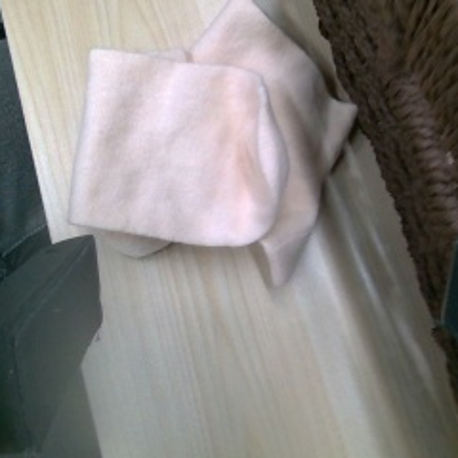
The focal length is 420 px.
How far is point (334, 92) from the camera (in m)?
0.20
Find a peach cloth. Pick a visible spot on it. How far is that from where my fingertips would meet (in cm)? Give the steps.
Where the fingertips would meet: at (266, 252), depth: about 11.2 cm
Peach cloth: at (245, 44), depth: about 19.2 cm
Forward = object depth - fingertip depth = 19.2 - 11.2 = 8.0 cm
Right of the fingertips: about -0.4 cm
Down from the fingertips: about -9.2 cm
Straight-line distance = sqrt(forward^2 + right^2 + down^2) = sqrt(8.0^2 + (-0.4)^2 + (-9.2)^2) = 12.2 cm
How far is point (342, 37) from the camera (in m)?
0.18
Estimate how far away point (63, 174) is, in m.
0.22
